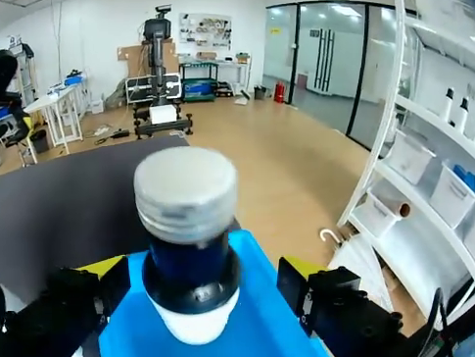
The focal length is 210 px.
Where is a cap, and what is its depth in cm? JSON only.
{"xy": [186, 185], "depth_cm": 6.8}
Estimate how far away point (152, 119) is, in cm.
221.7
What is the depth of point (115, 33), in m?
2.721
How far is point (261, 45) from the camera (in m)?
3.825
